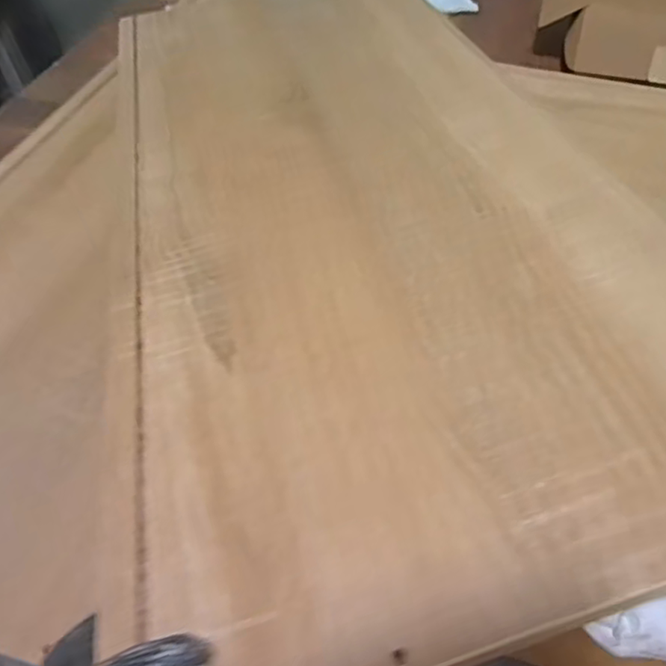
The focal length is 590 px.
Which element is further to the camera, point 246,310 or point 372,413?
point 246,310

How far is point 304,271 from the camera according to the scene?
0.38 meters

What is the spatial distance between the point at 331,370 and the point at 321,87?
34.3 centimetres

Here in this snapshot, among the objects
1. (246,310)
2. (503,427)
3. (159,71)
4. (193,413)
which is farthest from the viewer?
(159,71)

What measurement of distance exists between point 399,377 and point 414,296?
6.2cm

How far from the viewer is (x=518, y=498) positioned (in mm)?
249

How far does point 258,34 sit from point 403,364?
0.50 m

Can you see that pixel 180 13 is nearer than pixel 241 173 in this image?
No

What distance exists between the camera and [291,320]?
351 millimetres

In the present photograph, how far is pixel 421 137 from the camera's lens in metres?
0.47

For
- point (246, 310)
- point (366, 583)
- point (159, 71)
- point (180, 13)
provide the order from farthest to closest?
point (180, 13), point (159, 71), point (246, 310), point (366, 583)

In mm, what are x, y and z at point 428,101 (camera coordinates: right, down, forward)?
(88, -203, 515)

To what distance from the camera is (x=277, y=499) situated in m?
0.27

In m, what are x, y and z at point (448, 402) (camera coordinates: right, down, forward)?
(0.060, 0.035, 0.290)

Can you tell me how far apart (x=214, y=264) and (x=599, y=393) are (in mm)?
254

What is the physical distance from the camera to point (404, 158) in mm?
456

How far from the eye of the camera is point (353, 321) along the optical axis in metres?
0.34

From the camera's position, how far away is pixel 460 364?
1.003ft

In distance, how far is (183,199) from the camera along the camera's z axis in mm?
463

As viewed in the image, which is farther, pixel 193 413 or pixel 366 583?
pixel 193 413

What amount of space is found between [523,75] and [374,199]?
252 mm

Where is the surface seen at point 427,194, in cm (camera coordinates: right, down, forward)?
(7.0, -9.8, 41.6)

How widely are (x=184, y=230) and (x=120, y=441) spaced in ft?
0.58
